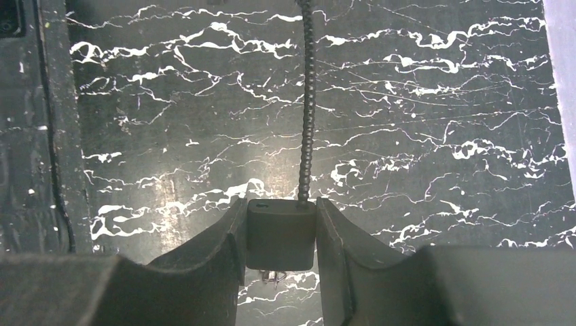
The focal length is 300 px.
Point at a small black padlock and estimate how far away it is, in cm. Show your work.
Position in the image: (280, 221)
Endpoints: (280, 270), (282, 200)
Span in the image = √((282 − 280)² + (270 − 200)²) = 70 px
Real span ≈ 3.3 cm
Depth = focal length × real span ÷ span in the image = 300 × 3.3 ÷ 70 = 14.1 cm
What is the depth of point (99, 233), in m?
0.355
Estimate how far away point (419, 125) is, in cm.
42.8
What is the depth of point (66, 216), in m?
0.354
